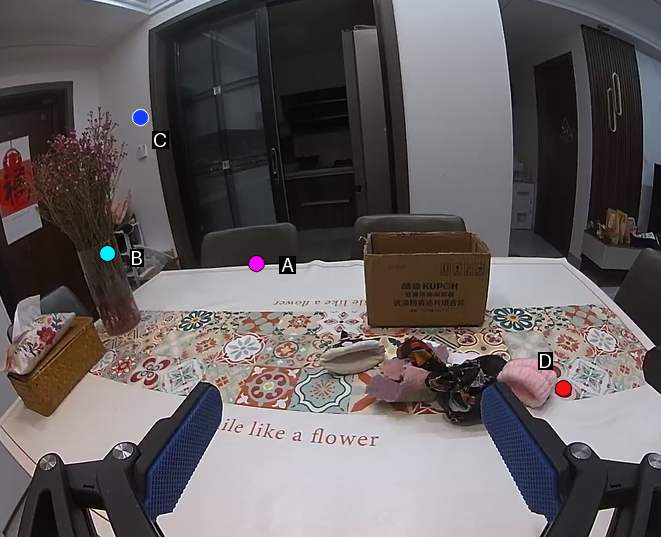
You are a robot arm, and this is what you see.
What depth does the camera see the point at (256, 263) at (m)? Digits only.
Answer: 1.074
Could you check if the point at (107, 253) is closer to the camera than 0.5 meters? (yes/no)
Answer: no
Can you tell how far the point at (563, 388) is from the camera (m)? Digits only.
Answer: 0.372
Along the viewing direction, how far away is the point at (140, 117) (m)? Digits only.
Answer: 1.721
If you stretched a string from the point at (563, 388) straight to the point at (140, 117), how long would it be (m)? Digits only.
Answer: 2.504
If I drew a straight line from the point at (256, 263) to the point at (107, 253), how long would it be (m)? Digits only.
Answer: 0.519
